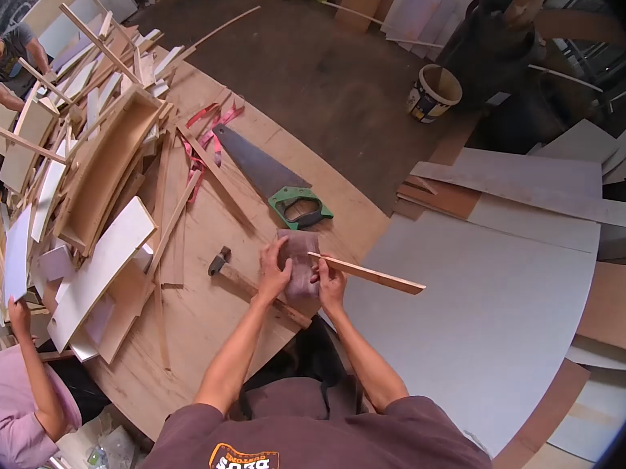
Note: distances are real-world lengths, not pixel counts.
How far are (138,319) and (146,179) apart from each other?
1.436 feet

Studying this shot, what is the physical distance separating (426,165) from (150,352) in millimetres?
1710

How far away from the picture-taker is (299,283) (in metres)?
0.63

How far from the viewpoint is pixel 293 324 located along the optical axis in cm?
64.3

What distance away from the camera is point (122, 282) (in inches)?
22.33

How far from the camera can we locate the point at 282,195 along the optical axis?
0.66 metres

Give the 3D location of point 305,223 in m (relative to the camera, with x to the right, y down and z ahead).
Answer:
(-0.019, -0.029, 0.658)

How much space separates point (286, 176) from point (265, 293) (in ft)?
1.07

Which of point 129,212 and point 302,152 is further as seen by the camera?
point 302,152

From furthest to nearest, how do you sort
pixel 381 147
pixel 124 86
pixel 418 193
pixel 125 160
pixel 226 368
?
pixel 381 147
pixel 418 193
pixel 124 86
pixel 125 160
pixel 226 368

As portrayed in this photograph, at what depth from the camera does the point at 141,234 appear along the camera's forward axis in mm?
505

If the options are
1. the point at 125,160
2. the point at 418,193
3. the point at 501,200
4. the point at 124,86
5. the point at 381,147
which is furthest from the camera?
the point at 381,147

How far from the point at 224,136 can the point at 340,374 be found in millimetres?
760

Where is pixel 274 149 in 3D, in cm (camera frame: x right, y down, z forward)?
(-10.9, -24.7, 68.5)

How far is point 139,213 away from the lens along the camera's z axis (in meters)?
0.51

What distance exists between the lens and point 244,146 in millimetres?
678

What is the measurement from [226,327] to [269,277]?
0.23 m

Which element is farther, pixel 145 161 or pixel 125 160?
pixel 145 161

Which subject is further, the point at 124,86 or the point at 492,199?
the point at 492,199

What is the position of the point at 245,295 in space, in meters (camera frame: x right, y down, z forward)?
(-0.180, 0.165, 0.638)

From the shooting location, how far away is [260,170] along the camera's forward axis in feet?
2.20

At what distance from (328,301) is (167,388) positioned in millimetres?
602

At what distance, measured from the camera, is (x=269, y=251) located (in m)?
0.61
